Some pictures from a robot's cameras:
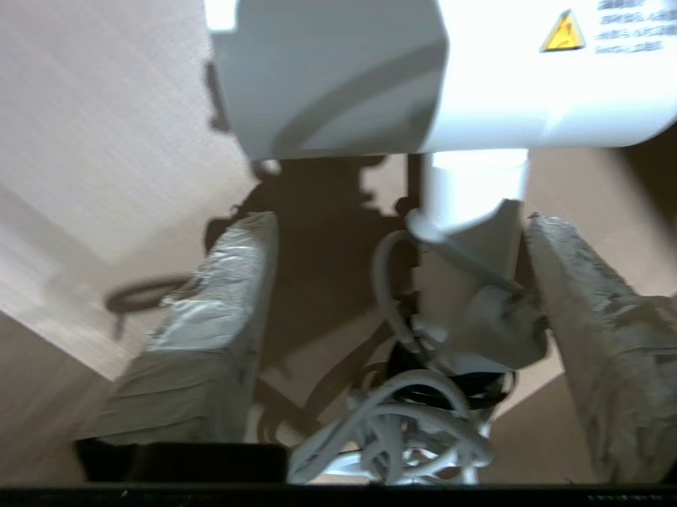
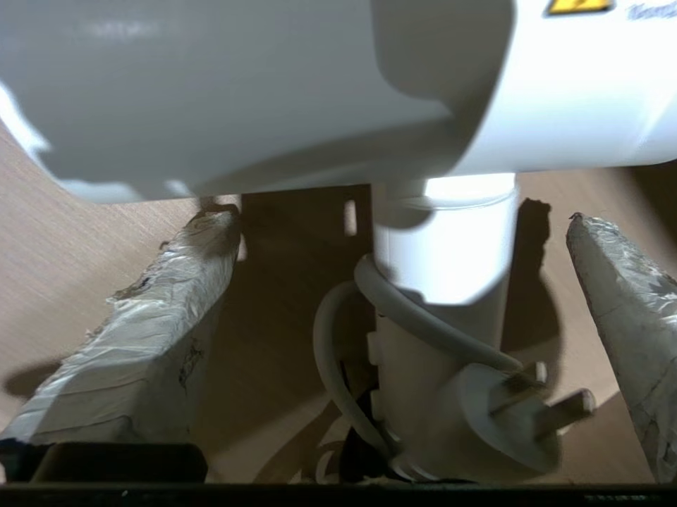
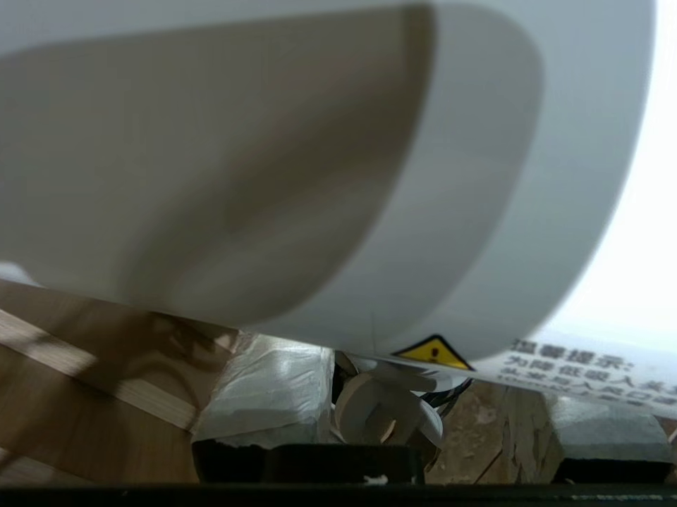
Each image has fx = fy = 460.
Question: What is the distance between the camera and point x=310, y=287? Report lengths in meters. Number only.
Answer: 0.063

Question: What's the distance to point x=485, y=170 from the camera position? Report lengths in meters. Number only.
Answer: 0.049

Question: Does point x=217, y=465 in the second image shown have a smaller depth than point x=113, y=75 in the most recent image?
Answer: no

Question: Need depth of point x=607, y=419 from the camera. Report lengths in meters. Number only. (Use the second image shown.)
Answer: 0.180

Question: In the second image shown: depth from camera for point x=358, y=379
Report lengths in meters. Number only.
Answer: 0.153

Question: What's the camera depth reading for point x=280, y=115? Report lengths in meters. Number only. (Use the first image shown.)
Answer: 0.108

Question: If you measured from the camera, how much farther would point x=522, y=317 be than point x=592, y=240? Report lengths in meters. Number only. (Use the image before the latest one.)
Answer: 0.055

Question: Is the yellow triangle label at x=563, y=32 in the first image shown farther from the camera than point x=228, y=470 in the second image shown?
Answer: no

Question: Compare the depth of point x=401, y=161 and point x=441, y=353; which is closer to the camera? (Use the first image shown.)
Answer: point x=441, y=353

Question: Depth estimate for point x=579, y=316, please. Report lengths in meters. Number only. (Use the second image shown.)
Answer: 0.164

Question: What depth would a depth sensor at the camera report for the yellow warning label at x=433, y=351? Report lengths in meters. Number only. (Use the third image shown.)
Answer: 0.067

